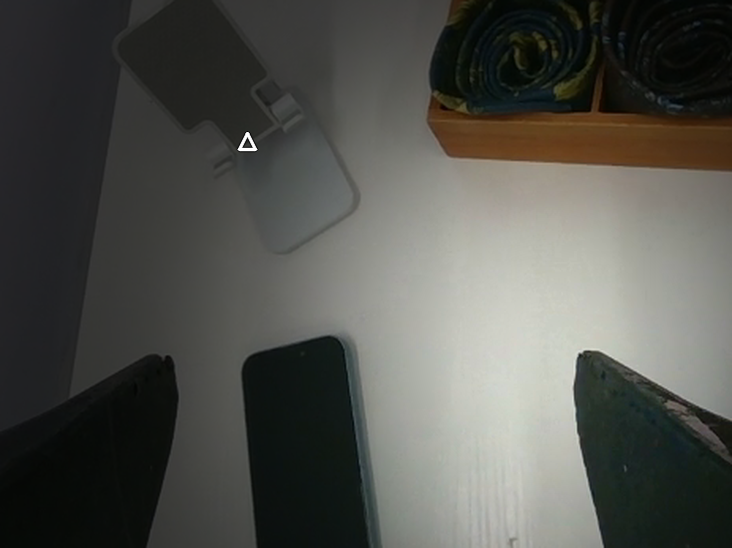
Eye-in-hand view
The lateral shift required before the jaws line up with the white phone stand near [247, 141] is 7.9 centimetres to the left.
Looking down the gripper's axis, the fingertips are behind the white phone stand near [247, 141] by 25.6 centimetres.
